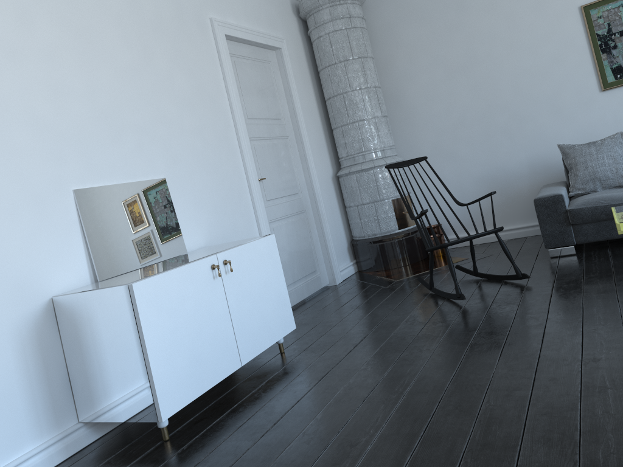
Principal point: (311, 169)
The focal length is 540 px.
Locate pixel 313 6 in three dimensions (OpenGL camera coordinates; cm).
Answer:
(2, 166, -547)

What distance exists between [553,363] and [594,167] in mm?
2613

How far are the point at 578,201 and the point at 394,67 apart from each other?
244 cm

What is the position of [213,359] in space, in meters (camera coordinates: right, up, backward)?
(-0.49, -0.95, -2.67)

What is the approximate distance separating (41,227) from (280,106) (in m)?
2.82

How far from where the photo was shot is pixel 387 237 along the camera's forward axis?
208 inches

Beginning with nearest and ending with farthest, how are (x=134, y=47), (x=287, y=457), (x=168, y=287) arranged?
(x=287, y=457)
(x=168, y=287)
(x=134, y=47)

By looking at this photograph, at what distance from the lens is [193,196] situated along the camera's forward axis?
3.66 m

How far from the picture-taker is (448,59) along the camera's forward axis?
5.54 meters

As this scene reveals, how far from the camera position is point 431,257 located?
391cm

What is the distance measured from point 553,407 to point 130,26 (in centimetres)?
314

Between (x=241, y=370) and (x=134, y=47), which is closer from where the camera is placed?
(x=241, y=370)

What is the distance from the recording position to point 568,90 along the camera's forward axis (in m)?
5.06

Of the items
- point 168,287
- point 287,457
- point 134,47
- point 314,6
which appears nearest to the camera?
point 287,457

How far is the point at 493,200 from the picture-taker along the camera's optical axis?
5447 mm

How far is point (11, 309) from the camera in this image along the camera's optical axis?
7.95 ft

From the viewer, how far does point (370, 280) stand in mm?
4959

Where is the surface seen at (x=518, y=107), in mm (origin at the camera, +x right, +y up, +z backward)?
(2033, 614, -5272)

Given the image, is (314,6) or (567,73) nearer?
(567,73)

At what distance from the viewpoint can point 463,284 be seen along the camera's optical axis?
4005 mm

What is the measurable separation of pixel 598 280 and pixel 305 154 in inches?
108

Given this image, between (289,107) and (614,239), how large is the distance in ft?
9.96

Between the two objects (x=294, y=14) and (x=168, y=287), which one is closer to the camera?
(x=168, y=287)
